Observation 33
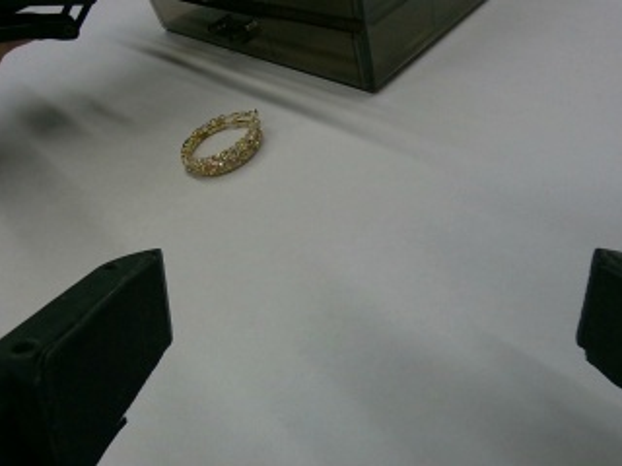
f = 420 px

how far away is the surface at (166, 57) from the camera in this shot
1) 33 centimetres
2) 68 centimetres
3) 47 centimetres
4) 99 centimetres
1
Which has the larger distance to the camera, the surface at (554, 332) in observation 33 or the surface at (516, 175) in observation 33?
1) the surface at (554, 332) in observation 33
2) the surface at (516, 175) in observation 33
2
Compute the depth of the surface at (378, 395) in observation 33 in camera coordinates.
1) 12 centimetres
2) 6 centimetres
1
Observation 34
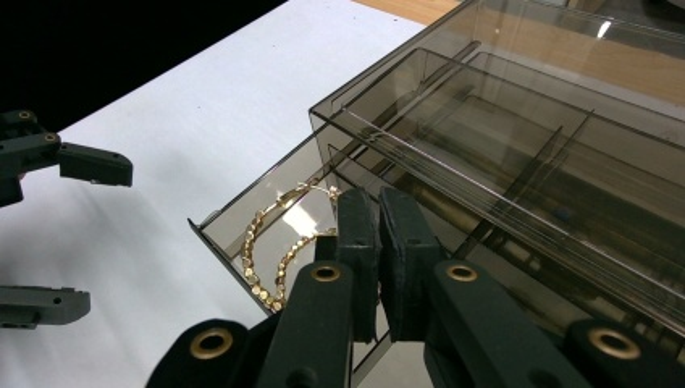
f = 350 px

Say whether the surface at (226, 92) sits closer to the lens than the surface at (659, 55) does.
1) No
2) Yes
1
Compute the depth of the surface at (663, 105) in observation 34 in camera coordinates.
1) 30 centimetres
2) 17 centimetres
2
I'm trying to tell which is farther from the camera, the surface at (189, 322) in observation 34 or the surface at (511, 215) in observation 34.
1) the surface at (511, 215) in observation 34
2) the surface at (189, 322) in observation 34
2
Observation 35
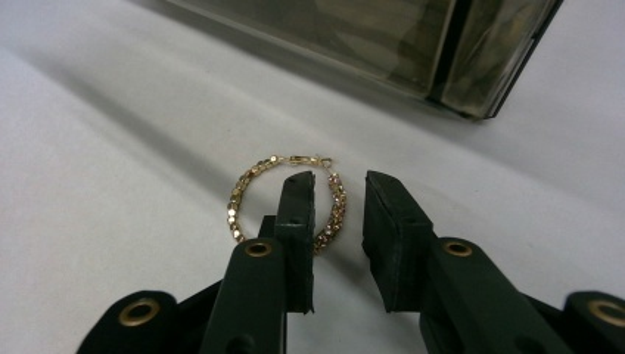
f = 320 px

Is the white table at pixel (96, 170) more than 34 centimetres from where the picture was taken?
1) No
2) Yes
1
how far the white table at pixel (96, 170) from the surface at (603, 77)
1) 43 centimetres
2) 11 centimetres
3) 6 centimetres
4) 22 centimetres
4
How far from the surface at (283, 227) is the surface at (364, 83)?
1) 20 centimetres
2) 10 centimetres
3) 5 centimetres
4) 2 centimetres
2
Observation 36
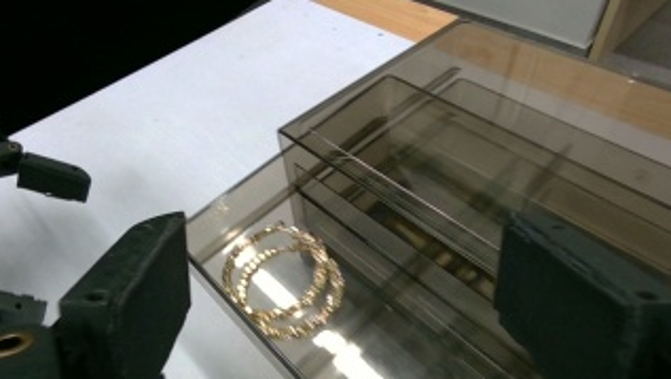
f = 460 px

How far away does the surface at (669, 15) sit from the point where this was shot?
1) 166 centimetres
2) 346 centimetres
1
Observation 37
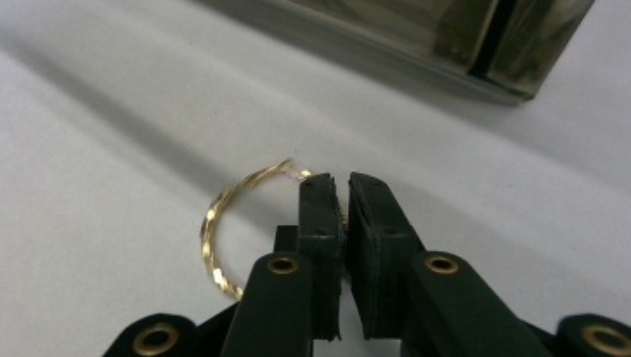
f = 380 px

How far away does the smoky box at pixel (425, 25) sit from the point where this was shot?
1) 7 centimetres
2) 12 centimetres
2
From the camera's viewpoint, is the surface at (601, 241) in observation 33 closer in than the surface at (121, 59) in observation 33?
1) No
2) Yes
2
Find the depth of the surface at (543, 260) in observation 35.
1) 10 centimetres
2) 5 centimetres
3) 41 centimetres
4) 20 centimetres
1
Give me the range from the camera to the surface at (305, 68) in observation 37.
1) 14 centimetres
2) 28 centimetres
1
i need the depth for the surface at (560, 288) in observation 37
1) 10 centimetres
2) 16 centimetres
1
